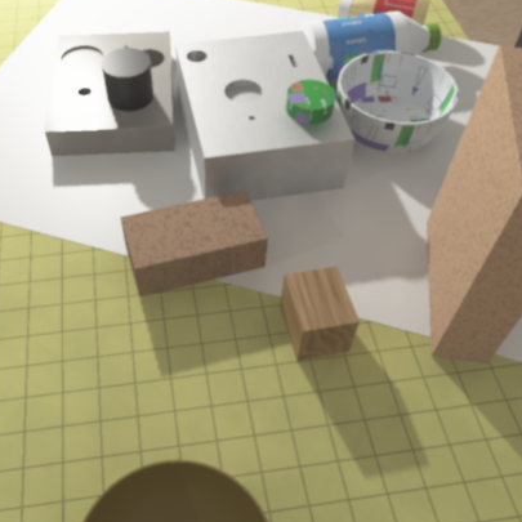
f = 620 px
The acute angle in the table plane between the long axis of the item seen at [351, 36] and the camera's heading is 72°.
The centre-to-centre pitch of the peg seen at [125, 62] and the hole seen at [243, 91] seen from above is 11.9 centimetres.
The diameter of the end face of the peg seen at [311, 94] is 4.5 centimetres.
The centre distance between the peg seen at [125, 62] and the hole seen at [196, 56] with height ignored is 7.3 centimetres.
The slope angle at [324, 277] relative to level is 0°.
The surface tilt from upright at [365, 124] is 7°.
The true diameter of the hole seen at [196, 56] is 2.2 centimetres.
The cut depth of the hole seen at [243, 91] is 0.8 centimetres.
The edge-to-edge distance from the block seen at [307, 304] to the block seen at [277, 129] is 12.4 centimetres.
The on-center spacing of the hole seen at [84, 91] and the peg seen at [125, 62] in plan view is 4.9 centimetres.
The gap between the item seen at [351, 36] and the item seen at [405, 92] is 1.2 centimetres.
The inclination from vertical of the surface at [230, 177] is 0°.
